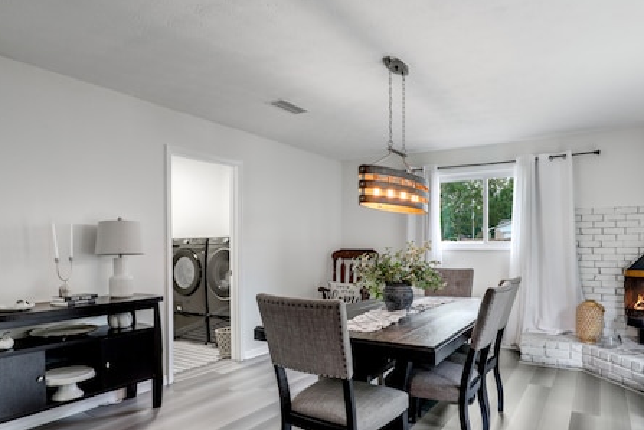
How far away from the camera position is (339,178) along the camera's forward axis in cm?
608

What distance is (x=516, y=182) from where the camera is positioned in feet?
15.5

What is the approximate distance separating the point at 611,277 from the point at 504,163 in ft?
5.40

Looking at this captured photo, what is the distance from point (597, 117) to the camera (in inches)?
156

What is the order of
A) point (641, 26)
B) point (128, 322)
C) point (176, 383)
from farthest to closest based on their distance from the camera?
point (176, 383), point (128, 322), point (641, 26)

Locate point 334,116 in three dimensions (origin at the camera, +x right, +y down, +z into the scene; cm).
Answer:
(12, -90, 400)

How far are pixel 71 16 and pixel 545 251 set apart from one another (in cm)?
449

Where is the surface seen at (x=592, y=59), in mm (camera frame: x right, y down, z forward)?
(1722, -976, 2732)

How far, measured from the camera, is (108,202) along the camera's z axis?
3352 millimetres

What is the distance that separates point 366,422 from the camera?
1.84 meters

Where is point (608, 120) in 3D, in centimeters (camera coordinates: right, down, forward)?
(273, -89, 404)

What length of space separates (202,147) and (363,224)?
255 centimetres

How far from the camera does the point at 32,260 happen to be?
2.89 m

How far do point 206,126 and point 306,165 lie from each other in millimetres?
1595

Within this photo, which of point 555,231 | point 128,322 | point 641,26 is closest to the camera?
point 641,26

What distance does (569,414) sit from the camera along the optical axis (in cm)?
286

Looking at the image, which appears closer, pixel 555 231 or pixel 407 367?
pixel 407 367

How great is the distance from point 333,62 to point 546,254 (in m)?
3.16

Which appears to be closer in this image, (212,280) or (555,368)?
(555,368)

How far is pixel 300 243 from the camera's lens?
5.30 m

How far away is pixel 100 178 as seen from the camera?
3.30 metres

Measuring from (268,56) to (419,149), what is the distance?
296 centimetres
